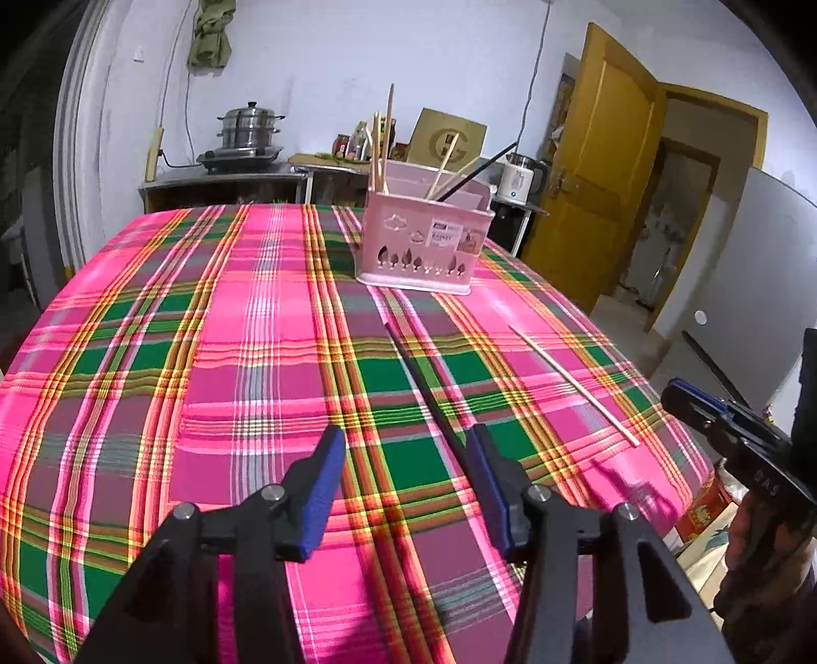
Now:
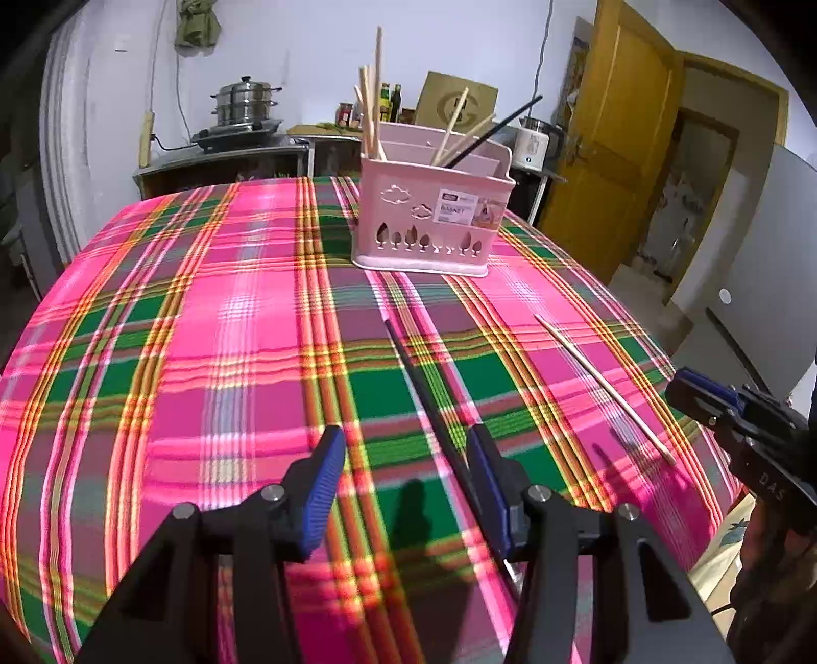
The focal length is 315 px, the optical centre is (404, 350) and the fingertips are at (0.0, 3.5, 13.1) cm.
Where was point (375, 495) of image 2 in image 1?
[381, 447]
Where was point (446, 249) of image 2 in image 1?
[435, 270]
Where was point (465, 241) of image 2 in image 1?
[451, 264]
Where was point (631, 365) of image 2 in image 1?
[596, 368]
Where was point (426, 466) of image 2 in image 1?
[421, 428]
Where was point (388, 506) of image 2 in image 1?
[391, 456]
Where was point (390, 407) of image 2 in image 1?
[391, 385]
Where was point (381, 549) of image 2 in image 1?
[387, 489]
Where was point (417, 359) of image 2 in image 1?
[412, 352]
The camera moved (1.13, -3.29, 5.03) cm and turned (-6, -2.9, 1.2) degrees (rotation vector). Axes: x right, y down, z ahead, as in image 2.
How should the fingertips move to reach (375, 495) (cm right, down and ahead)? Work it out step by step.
Match in image 1: (381, 447)
Lens distortion: too large to triangulate
Depth ≈ 14.9 cm
Right of the camera ≈ -1.5 cm
Down from the camera ≈ 7.4 cm
From the fingertips = (right, down, depth) - fingertips = (-1.5, 7.4, 14.9) - (0.0, 3.5, 13.1) = (-1.5, 3.9, 1.8) cm
Between the fingers? no
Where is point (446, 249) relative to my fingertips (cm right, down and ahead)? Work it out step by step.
Match in image 1: (435, 270)
Lens distortion: too large to triangulate
Depth ≈ 30.1 cm
Right of the camera ≈ 4.2 cm
Down from the camera ≈ -10.2 cm
From the fingertips = (right, down, depth) - fingertips = (4.2, -10.2, 30.1) - (0.0, 3.5, 13.1) = (4.2, -13.7, 17.0) cm
Between the fingers? no
